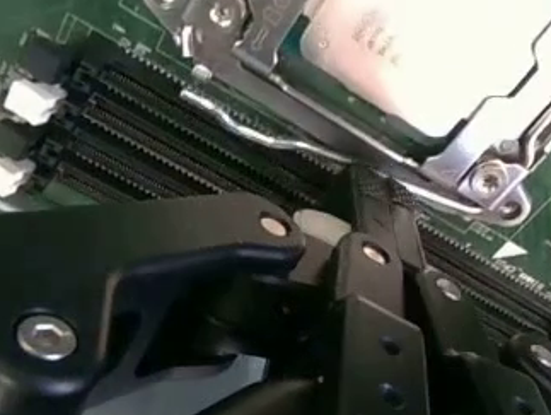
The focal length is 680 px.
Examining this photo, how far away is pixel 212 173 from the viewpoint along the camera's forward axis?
0.17 m

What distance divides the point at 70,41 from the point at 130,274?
83 millimetres

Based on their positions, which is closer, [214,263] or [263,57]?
[214,263]

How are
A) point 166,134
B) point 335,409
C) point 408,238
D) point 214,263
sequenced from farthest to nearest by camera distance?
point 166,134, point 408,238, point 214,263, point 335,409

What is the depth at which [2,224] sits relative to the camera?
3.32 inches

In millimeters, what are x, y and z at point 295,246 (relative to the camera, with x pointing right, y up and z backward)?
(3, -6, -110)

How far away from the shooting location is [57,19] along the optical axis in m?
0.15

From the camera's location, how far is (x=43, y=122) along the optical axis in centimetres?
14.4

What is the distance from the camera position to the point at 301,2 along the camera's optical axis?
13.5 centimetres

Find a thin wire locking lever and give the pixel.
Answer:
[256,134]

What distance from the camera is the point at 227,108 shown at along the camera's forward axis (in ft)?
0.51

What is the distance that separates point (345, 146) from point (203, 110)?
0.109 feet

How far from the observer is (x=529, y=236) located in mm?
166

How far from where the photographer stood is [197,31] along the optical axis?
0.14m

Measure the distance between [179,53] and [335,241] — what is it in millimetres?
57

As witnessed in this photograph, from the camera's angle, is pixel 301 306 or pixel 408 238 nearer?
pixel 301 306

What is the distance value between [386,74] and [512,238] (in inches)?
2.26

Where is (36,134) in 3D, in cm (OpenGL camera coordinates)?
(-5.1, 1.5, -14.9)
